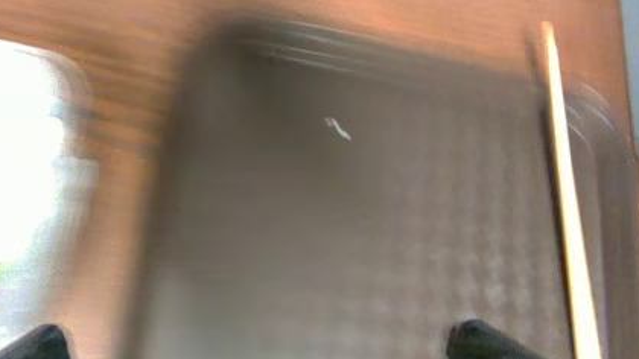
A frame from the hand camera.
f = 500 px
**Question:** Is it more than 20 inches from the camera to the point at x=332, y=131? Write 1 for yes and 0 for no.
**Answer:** 0

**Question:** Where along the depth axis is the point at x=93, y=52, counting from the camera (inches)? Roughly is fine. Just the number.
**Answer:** 11

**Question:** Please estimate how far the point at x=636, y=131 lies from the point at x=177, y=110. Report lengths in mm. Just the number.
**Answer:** 308

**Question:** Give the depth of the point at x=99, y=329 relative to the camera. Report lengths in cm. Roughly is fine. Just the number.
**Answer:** 24

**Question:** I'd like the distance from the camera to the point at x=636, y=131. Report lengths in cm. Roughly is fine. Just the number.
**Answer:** 36

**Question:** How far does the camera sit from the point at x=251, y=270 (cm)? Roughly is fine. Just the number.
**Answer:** 27

